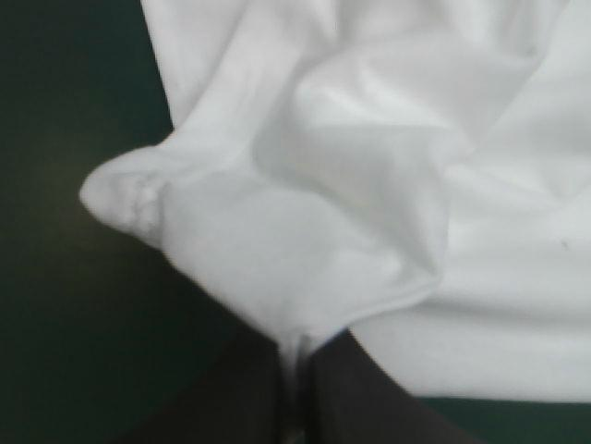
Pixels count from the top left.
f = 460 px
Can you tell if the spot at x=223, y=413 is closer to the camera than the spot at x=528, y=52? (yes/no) Yes
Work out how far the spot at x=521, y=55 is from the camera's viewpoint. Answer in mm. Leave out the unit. 158
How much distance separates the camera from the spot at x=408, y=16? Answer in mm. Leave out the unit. 157
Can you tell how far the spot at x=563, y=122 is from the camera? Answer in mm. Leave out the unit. 160
